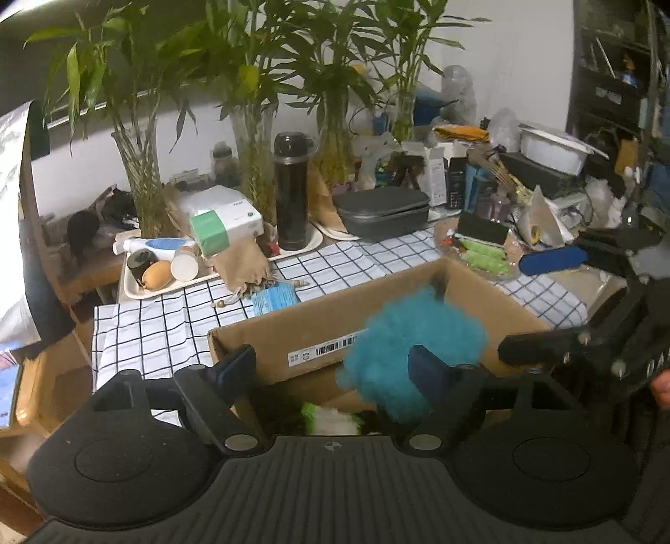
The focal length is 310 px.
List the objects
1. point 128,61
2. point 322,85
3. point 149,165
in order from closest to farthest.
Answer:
point 128,61 → point 149,165 → point 322,85

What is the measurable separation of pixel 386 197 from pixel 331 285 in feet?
0.886

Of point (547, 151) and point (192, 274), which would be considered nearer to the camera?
point (192, 274)

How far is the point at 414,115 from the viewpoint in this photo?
1156 mm

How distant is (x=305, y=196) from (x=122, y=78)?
0.459 m

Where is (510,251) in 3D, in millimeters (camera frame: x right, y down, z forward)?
(412, -63, 637)

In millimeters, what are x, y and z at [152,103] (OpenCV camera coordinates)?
(-363, -352, 473)

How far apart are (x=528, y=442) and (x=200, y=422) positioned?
77 mm

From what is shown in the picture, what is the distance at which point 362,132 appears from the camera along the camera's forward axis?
124.2 centimetres

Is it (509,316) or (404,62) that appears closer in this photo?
(509,316)

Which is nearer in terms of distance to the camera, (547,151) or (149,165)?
(149,165)

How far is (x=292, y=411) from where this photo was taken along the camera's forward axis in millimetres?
326

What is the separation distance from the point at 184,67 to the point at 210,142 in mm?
587

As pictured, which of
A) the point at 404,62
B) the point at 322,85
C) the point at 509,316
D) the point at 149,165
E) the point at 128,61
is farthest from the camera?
the point at 404,62

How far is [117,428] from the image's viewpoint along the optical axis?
5.3cm

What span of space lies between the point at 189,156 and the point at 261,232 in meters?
0.676

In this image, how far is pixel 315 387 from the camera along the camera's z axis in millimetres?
322

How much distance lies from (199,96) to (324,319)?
1.074 meters

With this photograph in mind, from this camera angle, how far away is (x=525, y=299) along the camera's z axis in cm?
52.4

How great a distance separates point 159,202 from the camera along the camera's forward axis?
602mm

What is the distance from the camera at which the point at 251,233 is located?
0.592 m

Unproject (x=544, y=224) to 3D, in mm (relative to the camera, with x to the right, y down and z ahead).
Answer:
(505, -128, 610)

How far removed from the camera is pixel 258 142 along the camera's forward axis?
0.621m
